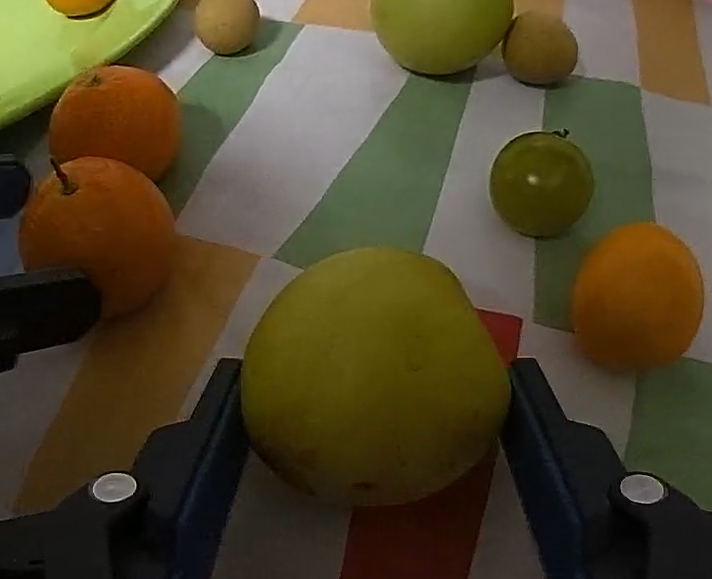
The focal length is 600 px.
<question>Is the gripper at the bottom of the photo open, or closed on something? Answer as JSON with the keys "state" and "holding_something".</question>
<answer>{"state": "closed on an object", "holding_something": true}</answer>
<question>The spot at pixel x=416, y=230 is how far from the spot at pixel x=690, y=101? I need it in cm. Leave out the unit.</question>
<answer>12.8</answer>
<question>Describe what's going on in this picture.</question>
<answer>Several round fruits in orange, green and brownish tones are spread over a cloth with white, green, orange and red patches. In the foreground, a yellow-green fruit sits between the two black jaws of a gripper. Part of a bright green plate shows in the top left corner.</answer>
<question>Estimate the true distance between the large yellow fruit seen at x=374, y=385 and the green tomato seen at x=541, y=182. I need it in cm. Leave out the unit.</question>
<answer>8.1</answer>
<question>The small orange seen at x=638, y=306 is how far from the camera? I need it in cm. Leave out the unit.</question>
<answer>12.1</answer>
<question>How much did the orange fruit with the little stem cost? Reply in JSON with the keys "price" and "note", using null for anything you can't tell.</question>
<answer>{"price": null, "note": "The photo doesn't show what the fruit cost, so I can't tell."}</answer>
